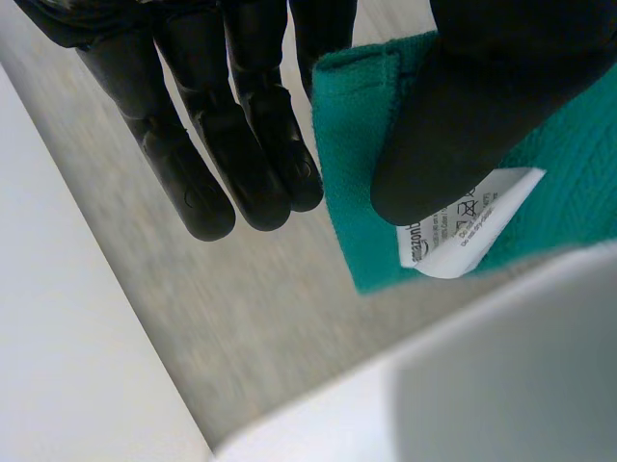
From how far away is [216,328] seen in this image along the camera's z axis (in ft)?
2.004

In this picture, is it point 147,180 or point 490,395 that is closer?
point 490,395

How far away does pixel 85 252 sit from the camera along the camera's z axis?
1.834ft

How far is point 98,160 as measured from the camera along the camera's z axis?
60.7 cm

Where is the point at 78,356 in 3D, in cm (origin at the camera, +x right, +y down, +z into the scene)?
(-27.0, 14.4, 43.9)

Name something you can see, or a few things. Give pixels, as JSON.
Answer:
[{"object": "towel", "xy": [569, 184]}, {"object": "white care label", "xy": [467, 222]}]

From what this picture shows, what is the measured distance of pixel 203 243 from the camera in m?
0.609

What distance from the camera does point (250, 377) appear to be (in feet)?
2.005

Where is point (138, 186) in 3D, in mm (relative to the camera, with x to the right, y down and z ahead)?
(-276, -78, 608)

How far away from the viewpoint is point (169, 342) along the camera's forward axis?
612 millimetres

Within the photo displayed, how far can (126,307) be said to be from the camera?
1.926 ft

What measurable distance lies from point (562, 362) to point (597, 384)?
48 millimetres

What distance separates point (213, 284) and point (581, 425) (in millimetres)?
490

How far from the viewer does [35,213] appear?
0.499m

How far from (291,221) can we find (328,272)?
101 millimetres

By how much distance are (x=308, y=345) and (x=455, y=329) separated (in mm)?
226

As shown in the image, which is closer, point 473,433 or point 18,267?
point 473,433

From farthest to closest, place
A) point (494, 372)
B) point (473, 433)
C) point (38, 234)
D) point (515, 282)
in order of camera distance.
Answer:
point (515, 282) → point (38, 234) → point (494, 372) → point (473, 433)
